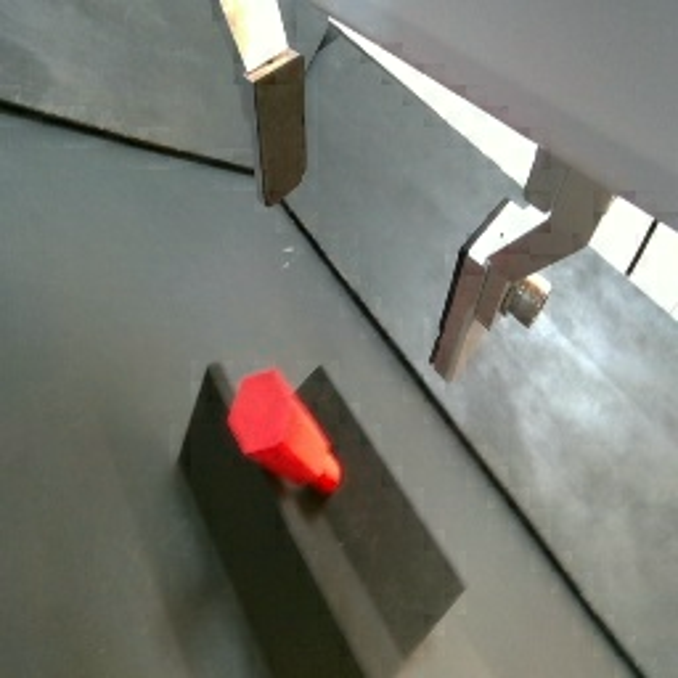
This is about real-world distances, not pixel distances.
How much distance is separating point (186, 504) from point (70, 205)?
198 mm

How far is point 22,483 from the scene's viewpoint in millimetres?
164

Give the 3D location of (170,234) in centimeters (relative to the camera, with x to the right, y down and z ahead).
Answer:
(-12.8, -6.5, 33.2)

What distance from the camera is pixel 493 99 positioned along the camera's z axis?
6.8cm

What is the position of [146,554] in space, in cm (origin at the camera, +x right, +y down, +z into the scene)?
(-7.7, 6.7, 17.2)

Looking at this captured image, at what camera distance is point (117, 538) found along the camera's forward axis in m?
0.170

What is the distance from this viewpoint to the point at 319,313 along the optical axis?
37.1 cm

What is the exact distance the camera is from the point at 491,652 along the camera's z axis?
0.754 ft

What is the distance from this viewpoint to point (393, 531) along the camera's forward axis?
0.211m

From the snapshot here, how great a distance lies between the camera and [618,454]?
32.6 centimetres

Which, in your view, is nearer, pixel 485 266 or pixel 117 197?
pixel 485 266

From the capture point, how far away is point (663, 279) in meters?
0.412

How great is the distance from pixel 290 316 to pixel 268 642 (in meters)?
0.208

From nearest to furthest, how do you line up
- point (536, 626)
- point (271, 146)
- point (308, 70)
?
point (271, 146) → point (536, 626) → point (308, 70)

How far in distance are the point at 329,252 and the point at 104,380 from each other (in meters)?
0.270

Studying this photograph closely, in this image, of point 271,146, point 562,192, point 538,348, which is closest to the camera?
point 562,192

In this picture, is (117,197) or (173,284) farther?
(117,197)

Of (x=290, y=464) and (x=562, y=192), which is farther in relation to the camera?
(x=290, y=464)

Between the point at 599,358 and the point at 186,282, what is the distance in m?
0.345

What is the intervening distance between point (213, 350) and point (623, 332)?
0.346 meters

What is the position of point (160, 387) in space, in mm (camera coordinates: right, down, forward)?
(-95, 19, 230)

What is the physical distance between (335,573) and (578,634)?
0.630 feet

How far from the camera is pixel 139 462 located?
19.6 centimetres
